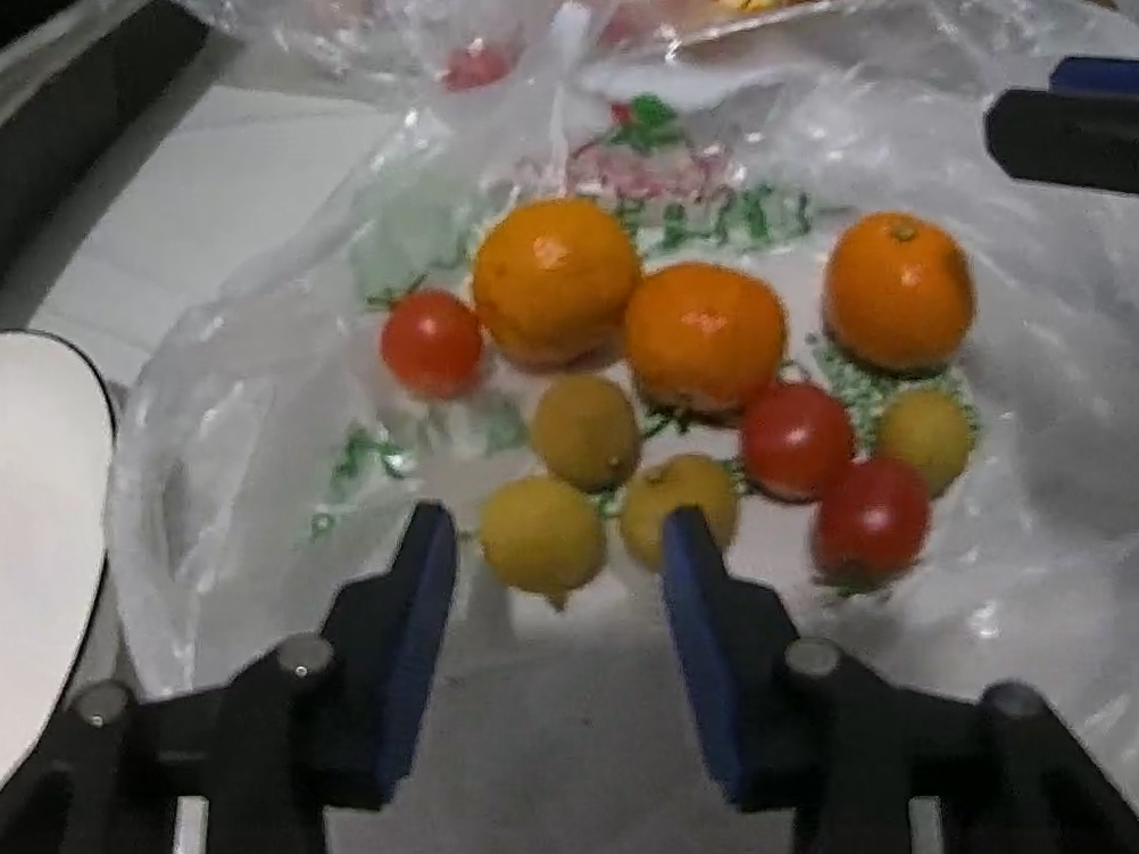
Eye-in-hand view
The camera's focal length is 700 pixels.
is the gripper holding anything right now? no, its jaws are open and it isn't gripping anything.
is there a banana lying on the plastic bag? no, there's no banana there
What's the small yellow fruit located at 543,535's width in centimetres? 2.7
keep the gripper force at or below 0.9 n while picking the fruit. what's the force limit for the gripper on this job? the gripper force limit is 0.9 n.
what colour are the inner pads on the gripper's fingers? the inner pads are blue.
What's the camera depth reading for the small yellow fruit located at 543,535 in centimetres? 13.6
